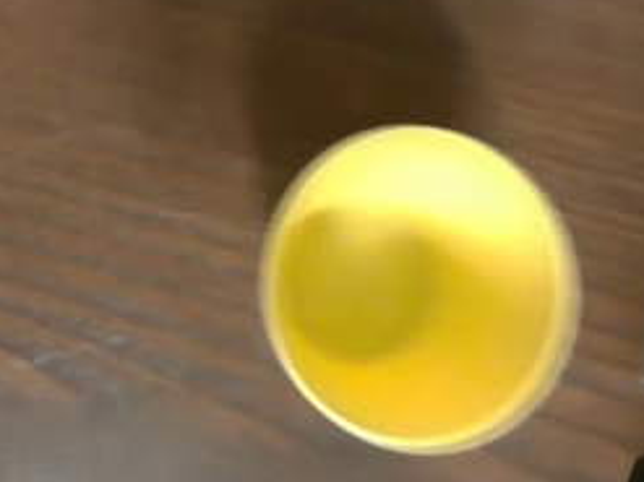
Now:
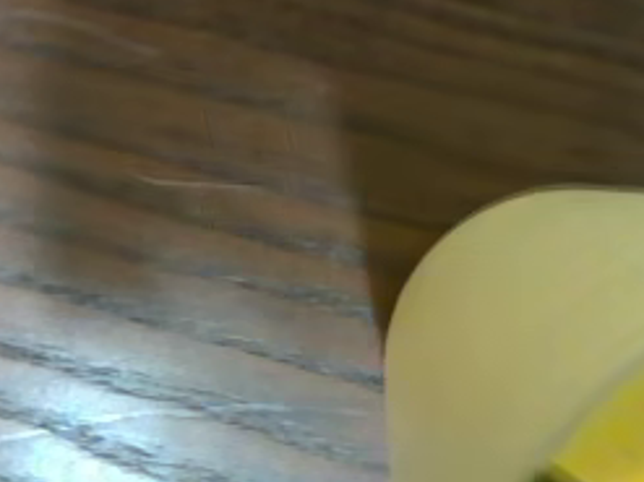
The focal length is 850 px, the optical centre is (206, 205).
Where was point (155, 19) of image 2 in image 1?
[164, 136]
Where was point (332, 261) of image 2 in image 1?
[251, 255]
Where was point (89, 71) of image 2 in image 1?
[131, 160]
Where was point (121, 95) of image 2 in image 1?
[146, 171]
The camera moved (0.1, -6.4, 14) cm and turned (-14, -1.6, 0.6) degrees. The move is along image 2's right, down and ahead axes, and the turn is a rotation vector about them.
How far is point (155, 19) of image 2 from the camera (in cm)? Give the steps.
In image 1: (164, 136)
Lens distortion: small
Corrected for the turn = (164, 136) rotated by (14, 1.6, -0.6) degrees = (184, -81)
Parallax in y = -81 − 19 = -100 px
Pixels from centre = -81 − 205 = -286 px
Depth = (focal length × move down − pixels from centre × move ahead) / parallax = (850 × (-6.4) − (-286) × 14) / (-100) = (-5440 − (-4004)) / (-100) = -1436 / (-100) = 14.4 cm
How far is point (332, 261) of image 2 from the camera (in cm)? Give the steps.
In image 1: (251, 255)
Lens distortion: small
Corrected for the turn = (251, 255) rotated by (14, 1.6, -0.6) degrees = (275, 45)
Parallax in y = 45 − 261 = -216 px
Pixels from centre = 45 − 205 = -160 px
Depth = (focal length × move down − pixels from centre × move ahead) / parallax = (850 × (-6.4) − (-160) × 14) / (-216) = (-5440 − (-2240)) / (-216) = -3200 / (-216) = 14.8 cm
